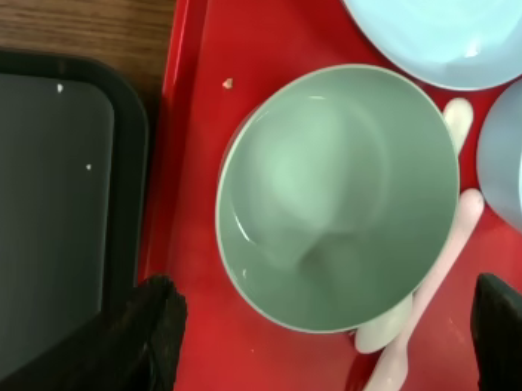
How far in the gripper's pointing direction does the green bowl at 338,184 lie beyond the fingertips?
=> 149 mm.
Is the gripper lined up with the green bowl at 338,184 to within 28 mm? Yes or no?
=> No.
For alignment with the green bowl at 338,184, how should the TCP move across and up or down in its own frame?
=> 6 mm to the right, 68 mm down.
